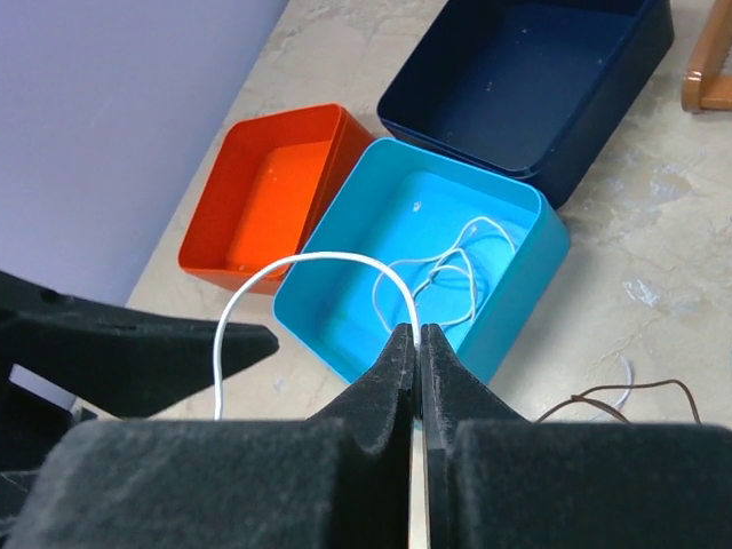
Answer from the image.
The spot at (x=110, y=183) appears at a camera distance of 27.8 inches.
From where the picture was taken, the spot at (x=431, y=60) is about 18.0 inches away.
The spot at (x=308, y=251) appears at a camera distance of 17.2 inches.
